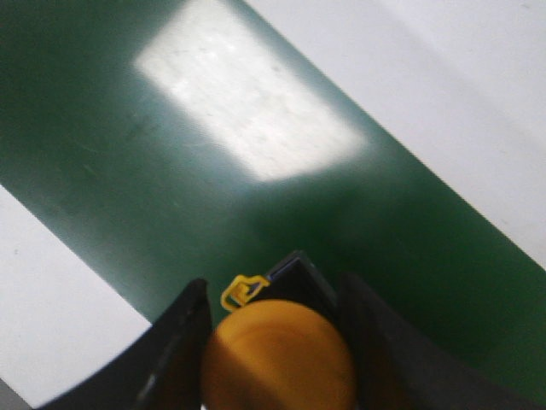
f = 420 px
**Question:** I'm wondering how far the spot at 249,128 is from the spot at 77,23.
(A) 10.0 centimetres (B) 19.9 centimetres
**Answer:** A

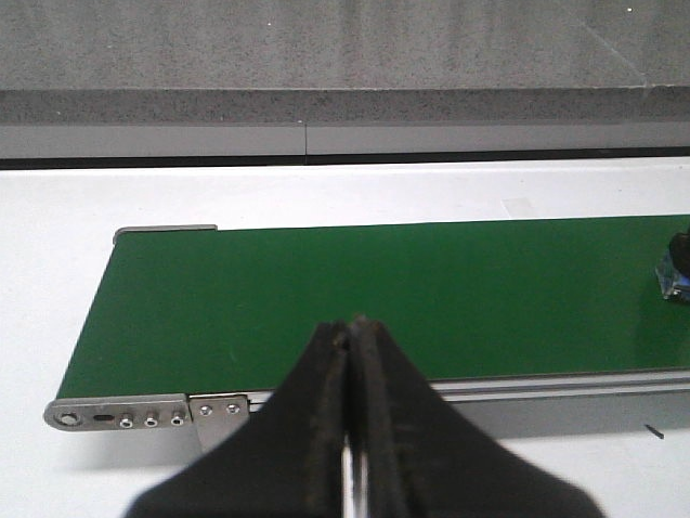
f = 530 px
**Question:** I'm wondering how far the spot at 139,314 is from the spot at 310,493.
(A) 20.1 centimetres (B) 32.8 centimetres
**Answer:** B

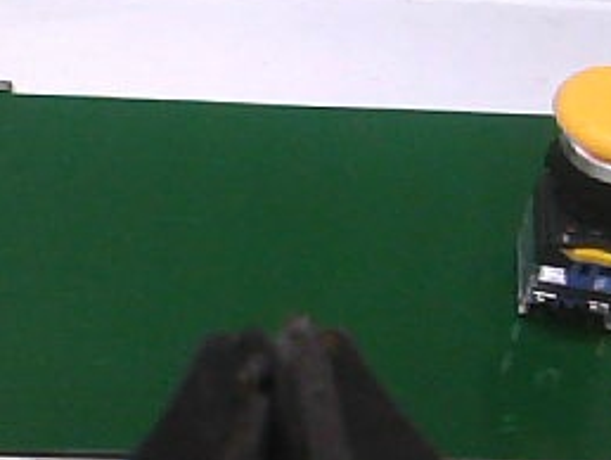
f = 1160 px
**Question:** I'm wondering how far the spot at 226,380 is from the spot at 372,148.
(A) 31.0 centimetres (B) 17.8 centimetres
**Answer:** A

